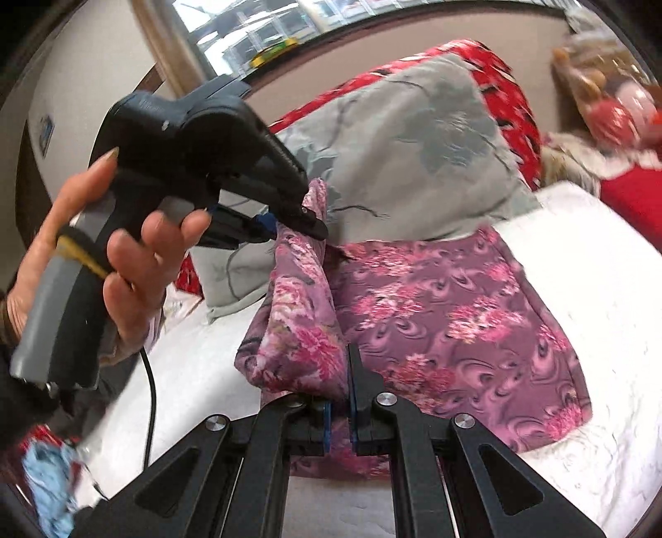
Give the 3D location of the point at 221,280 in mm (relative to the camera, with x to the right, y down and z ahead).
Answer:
(-212, -1, 444)

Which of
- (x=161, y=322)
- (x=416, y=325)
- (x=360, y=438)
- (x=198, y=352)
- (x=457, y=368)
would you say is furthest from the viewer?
(x=161, y=322)

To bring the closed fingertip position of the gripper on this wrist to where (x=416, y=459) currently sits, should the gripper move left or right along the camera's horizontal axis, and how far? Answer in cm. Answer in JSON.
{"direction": "right", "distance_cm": 2.0}

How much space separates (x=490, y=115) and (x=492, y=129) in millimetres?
27

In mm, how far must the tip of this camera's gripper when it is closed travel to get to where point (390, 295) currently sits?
146

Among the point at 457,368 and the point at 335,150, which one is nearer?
the point at 457,368

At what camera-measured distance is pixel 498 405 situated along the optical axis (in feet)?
0.455

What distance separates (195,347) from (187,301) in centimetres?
26.9

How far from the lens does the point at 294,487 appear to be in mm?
169

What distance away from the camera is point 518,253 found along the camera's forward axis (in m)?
0.246

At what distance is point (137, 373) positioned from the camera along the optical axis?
492 millimetres

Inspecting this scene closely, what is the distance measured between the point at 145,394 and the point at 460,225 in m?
0.675

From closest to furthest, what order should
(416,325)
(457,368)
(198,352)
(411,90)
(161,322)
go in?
(457,368) → (416,325) → (411,90) → (198,352) → (161,322)

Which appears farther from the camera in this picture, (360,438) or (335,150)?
(335,150)

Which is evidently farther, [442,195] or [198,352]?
[198,352]

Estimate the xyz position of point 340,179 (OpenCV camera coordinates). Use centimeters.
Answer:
(0.9, -14.4, 34.2)

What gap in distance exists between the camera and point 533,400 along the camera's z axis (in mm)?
124

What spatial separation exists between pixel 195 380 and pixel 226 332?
0.356 ft

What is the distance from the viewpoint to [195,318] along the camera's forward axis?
56.1cm

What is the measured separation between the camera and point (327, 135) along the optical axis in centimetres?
34.4

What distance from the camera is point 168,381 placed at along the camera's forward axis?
389 mm

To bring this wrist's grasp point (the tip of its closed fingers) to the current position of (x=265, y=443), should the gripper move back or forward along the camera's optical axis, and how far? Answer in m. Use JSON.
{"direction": "back", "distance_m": 0.070}

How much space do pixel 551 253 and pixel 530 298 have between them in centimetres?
9.1

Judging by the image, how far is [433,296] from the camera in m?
0.233

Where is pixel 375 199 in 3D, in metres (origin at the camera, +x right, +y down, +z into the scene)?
(0.059, -0.115, 0.342)

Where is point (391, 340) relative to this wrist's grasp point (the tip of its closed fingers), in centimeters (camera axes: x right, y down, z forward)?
(5.0, 1.6, 9.0)

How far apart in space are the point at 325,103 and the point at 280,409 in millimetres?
460
